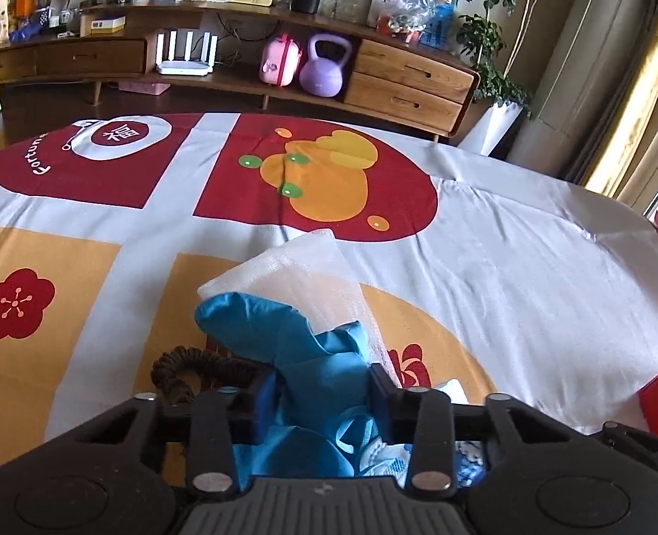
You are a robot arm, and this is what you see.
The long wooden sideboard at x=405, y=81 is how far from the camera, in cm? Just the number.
137.6
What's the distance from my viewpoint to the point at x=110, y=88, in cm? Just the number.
140.3
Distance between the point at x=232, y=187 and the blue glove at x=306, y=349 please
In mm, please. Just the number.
194
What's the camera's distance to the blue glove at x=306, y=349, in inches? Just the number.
5.4
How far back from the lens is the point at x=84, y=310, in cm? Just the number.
17.9
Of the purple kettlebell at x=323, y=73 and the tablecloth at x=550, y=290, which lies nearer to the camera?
tablecloth
